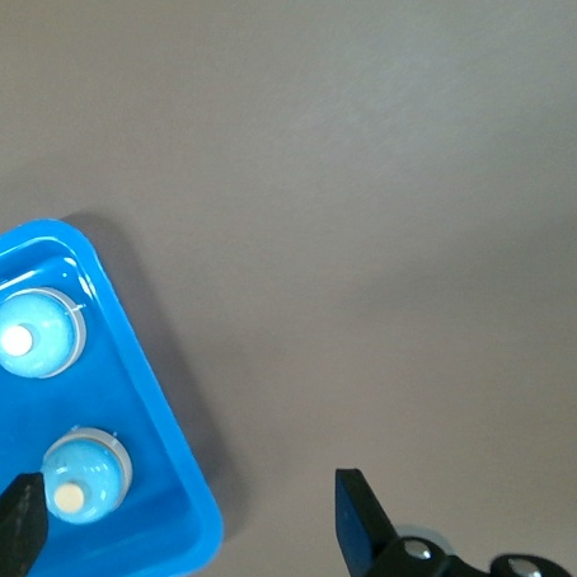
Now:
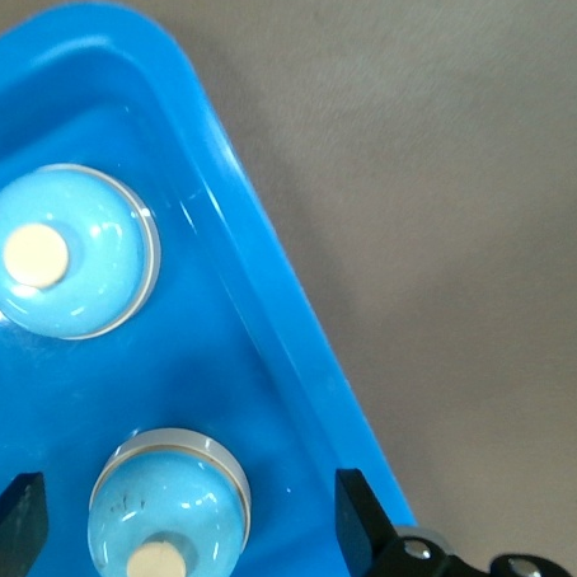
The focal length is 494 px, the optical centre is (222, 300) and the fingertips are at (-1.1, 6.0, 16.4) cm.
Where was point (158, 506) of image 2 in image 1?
[73, 467]
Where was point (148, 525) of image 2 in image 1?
[67, 475]
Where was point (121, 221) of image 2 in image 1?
[60, 318]
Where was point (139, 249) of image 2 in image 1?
[70, 331]
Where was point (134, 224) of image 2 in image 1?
[67, 318]
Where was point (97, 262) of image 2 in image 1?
[47, 340]
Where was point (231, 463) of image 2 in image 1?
[120, 449]
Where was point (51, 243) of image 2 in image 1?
[24, 335]
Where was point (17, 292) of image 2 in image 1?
[7, 358]
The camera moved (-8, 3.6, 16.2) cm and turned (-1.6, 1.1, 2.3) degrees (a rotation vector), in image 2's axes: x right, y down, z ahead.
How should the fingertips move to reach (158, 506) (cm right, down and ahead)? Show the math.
Match in image 1: (73, 467)
Lens distortion: small
With the camera's turn undone = (73, 467) rotated by (1.6, -1.1, -2.3) degrees = (71, 459)
Shift in x = 71 - 158 = -87 px
Pixels from centre = 71 - 222 = -151 px
Depth = (focal length * move right - pixels from centre * move ahead) / shift = (494 * (-8) - (-151) * 16.2) / (-87) = (-3952 - (-2446.2)) / (-87) = -1505.8 / (-87) = 17.3 cm
Right of the camera = (x - centre x) * depth / focal length = (158 - 222) * 17.3 / 494 = -2.2 cm
Down from the camera = (y - centre y) * depth / focal length = (506 - 300) * 17.3 / 494 = 7.2 cm
From the fingertips = (right, down, depth) - fingertips = (-2.2, 7.2, 17.3) - (-1.1, 6.0, 16.4) = (-1.1, 1.2, 0.9) cm
Would closing now pinch that exact spot? maybe
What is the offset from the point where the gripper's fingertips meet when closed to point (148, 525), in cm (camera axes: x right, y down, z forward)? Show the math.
Match in image 1: (67, 475)
Lens distortion: small
With the camera's turn undone = (67, 475) rotated by (1.6, -1.1, -2.3) degrees = (65, 467)
Shift in x = 65 - 148 = -83 px
Pixels from centre = 65 - 222 = -157 px
Depth = (focal length * move right - pixels from centre * move ahead) / shift = (494 * (-8) - (-157) * 16.2) / (-83) = (-3952 - (-2543.4)) / (-83) = -1408.6 / (-83) = 17.0 cm
Right of the camera = (x - centre x) * depth / focal length = (148 - 222) * 17.0 / 494 = -2.5 cm
Down from the camera = (y - centre y) * depth / focal length = (525 - 300) * 17.0 / 494 = 7.7 cm
From the fingertips = (right, down, depth) - fingertips = (-2.5, 7.7, 17.0) - (-1.1, 6.0, 16.4) = (-1.4, 1.7, 0.6) cm
Would closing now pinch that exact spot? no
